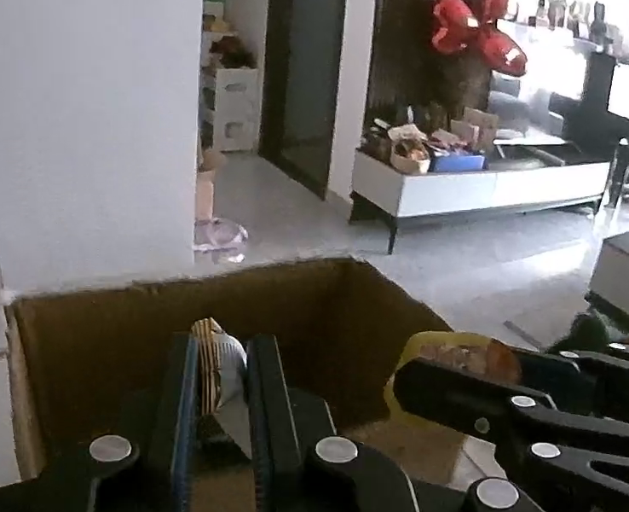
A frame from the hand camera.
Which one is less deep in the scene, the surface at <77, 324> or the surface at <445, 386>? The surface at <445, 386> sits closer.
hey which is further back, the surface at <611, 441> or the surface at <200, 243> The more distant is the surface at <200, 243>.
Which one's further back, the surface at <603, 220> or the surface at <103, 230>? The surface at <603, 220> is more distant.
Could you estimate how far the surface at <525, 144> is from the camera, in feet? Depth: 9.9 feet.
